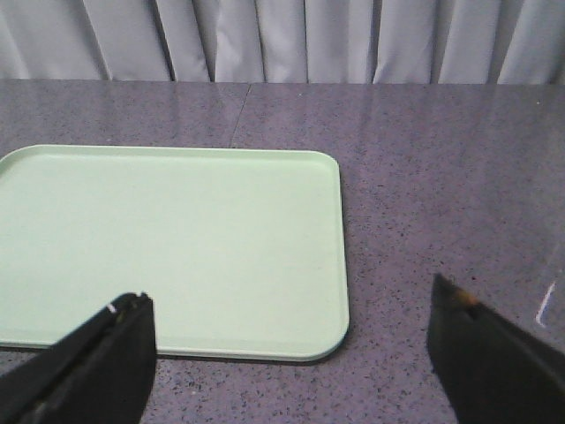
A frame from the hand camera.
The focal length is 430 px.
Input: Depth of pixel x=192, y=75 from the viewer?
Output: Approximately 70.6 centimeters.
Input: depth of pixel x=383, y=230
Output: Approximately 40.3 centimeters.
Input: Q: distance between pixel x=343, y=276 and pixel x=192, y=75?
Output: Approximately 48.7 centimeters.
Input: depth from camera for pixel x=370, y=332
Output: Approximately 31.4 centimeters.
Input: Work out how far pixel x=370, y=332 is from pixel x=297, y=249.
Output: Approximately 9.8 centimeters.
Input: Distance of pixel x=297, y=249 from the lens?
Output: Approximately 37.9 centimeters.
Input: Depth to pixel x=264, y=165, please.
Output: Approximately 48.6 centimeters.
